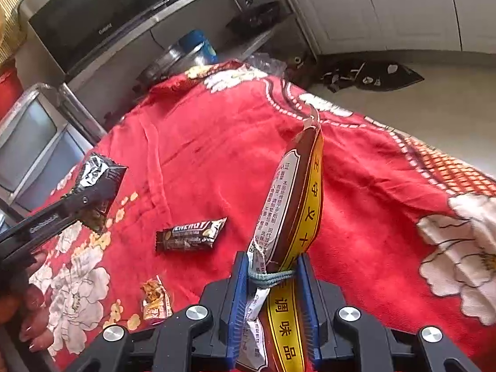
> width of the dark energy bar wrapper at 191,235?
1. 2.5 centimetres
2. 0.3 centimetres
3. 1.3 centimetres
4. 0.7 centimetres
1
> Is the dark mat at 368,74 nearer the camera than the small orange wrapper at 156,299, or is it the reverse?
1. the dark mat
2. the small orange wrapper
2
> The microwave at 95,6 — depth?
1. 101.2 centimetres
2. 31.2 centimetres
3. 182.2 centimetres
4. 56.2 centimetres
4
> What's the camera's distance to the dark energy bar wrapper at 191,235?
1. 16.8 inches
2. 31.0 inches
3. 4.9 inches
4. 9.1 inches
4
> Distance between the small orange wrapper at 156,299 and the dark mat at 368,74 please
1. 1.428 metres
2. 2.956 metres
1
